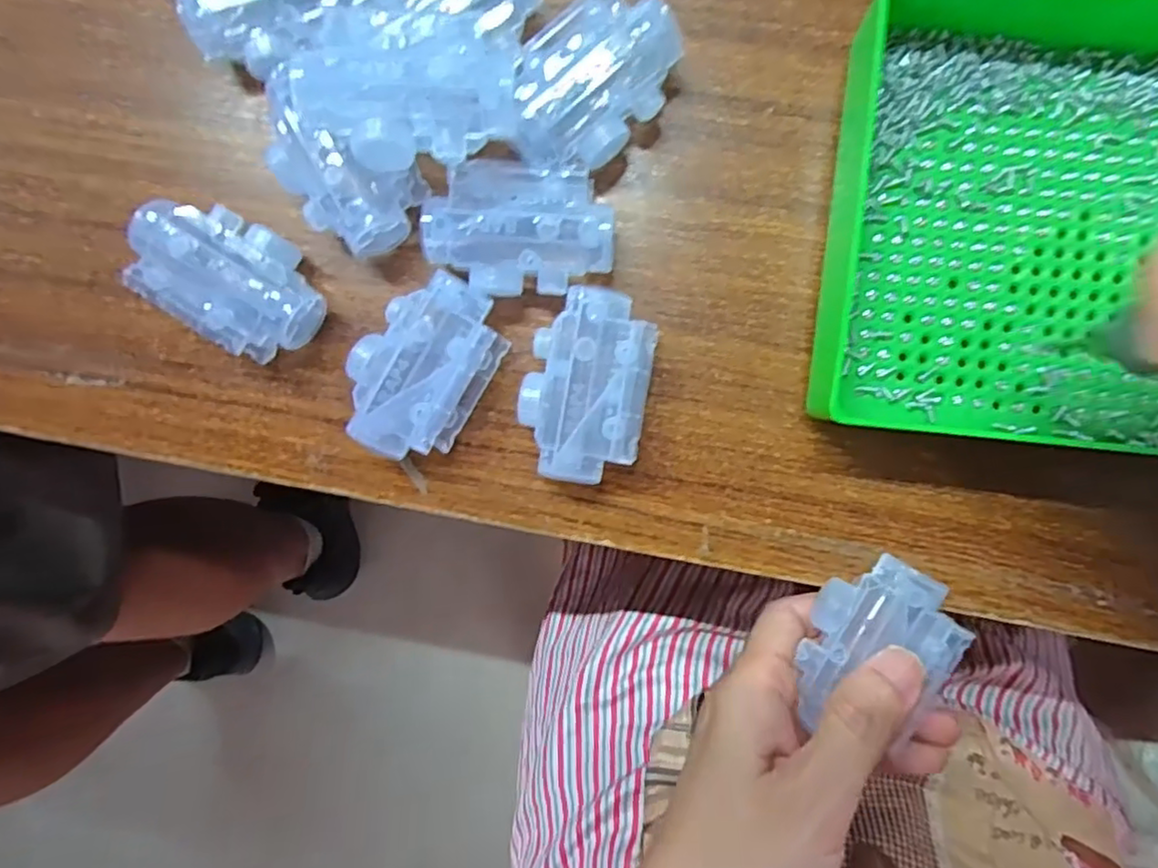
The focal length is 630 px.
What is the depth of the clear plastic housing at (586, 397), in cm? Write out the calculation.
Edge pixels: (602, 288), (567, 482)
True size ≈ 7.4 cm
Size in the image = sqrt((602 - 567)^2 + (482 - 288)^2) = 197 px
Distance = focal length * true size / size in the image = 630 * 7.4 / 197 = 23.7 cm
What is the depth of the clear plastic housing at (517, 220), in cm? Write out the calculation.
Edge pixels: (420, 228), (614, 228)
True size ≈ 7.3 cm
Size in the image = 614 - 420 = 194 px
Distance = focal length * true size / size in the image = 630 * 7.3 / 194 = 23.7 cm
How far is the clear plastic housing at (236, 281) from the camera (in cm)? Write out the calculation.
Edge pixels: (130, 221), (318, 331)
True size ≈ 8.3 cm
Size in the image = sqrt((318 - 130)^2 + (331 - 221)^2) = 218 px
Distance = focal length * true size / size in the image = 630 * 8.3 / 218 = 24.0 cm
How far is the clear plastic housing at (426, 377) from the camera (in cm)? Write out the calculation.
Edge pixels: (466, 283), (369, 449)
True size ≈ 7.3 cm
Size in the image = sqrt((466 - 369)^2 + (449 - 283)^2) = 192 px
Distance = focal length * true size / size in the image = 630 * 7.3 / 192 = 24.0 cm
